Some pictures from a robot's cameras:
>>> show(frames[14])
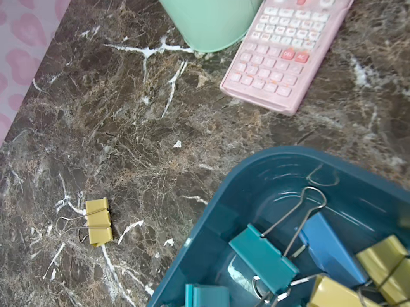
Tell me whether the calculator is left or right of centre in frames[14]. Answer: right
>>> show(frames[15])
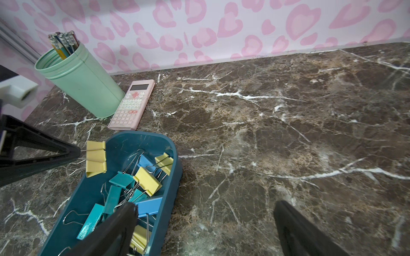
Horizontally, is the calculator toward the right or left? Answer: left
